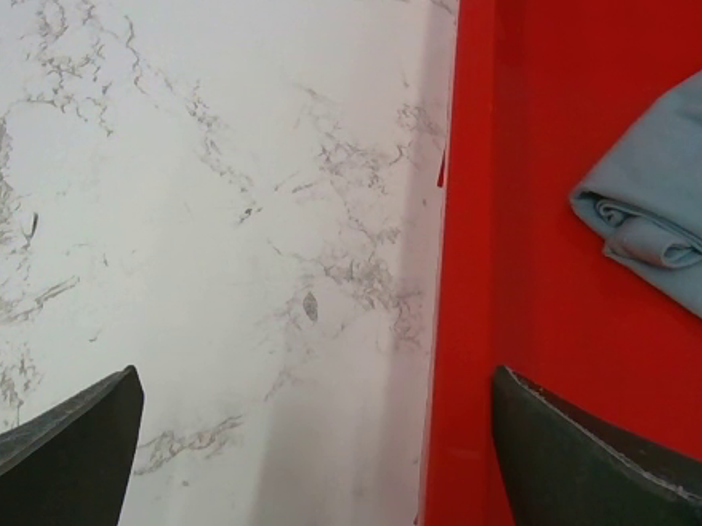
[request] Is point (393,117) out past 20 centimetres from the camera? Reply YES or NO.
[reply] YES.
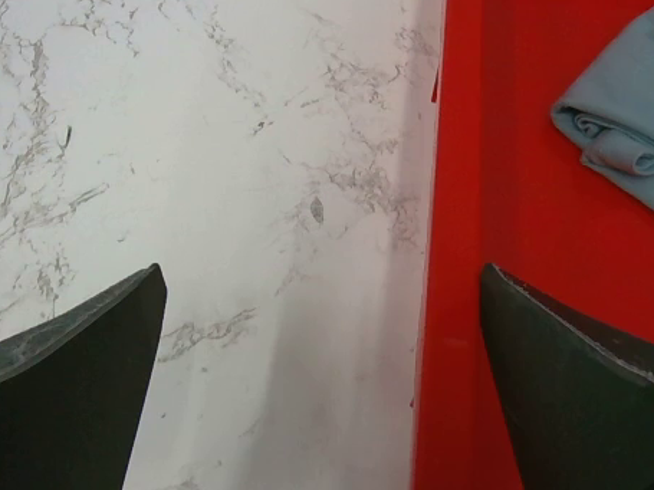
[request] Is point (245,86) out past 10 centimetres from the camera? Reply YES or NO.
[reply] YES.
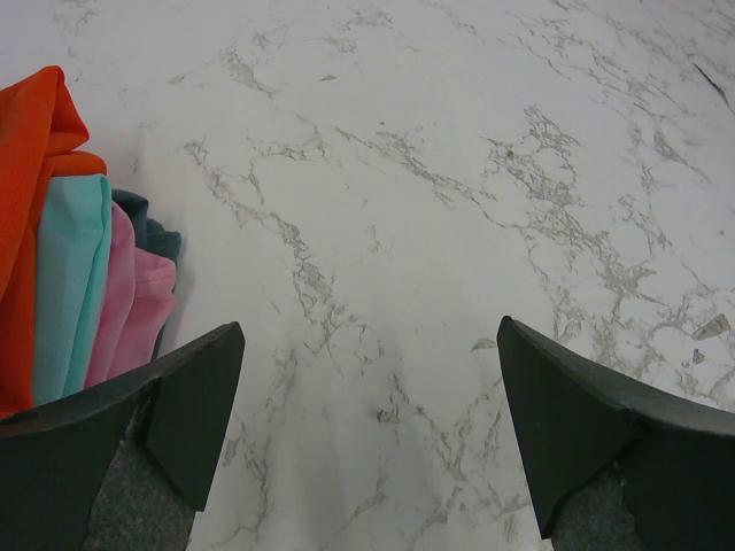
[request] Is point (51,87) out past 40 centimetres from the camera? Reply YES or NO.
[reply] NO.
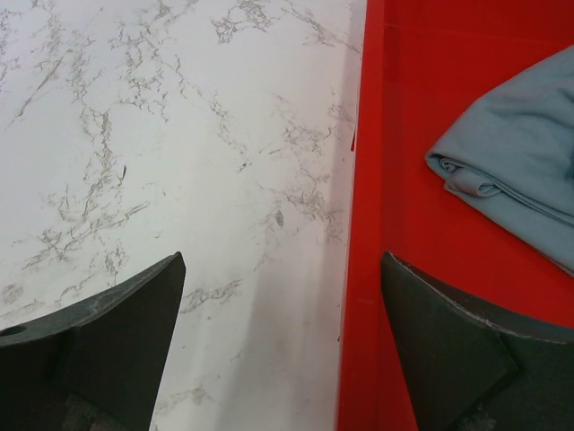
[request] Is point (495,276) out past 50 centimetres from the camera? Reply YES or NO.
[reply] NO.
